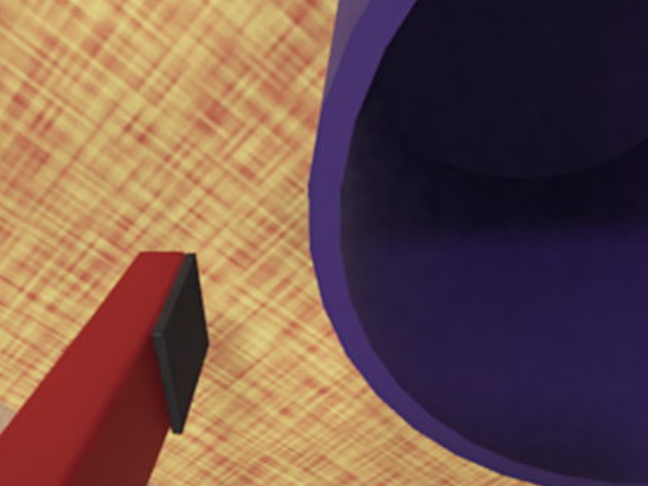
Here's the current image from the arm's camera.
Estimate the camera's range to the surface at (229, 195). (in millimeters) Leave out the unit. 158
How much distance separates the camera from the surface at (78, 11)? (in millimeters) Leave out the unit. 135
What's the distance to the mug at (584, 176) from the camera position? (in millimeters) Leave out the unit. 141
Tell me how far it is between the mug at (584, 176) and the surface at (257, 115). (in millimeters) Leave out the unit. 75
